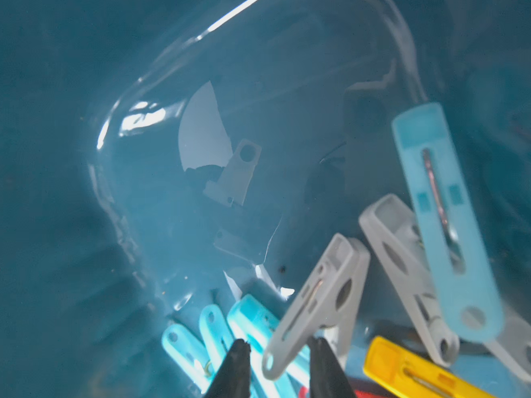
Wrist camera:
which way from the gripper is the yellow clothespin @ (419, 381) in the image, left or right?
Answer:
Right
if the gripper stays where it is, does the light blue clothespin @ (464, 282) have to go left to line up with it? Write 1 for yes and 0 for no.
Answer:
1
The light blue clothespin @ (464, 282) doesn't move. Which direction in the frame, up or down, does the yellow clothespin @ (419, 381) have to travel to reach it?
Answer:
Up
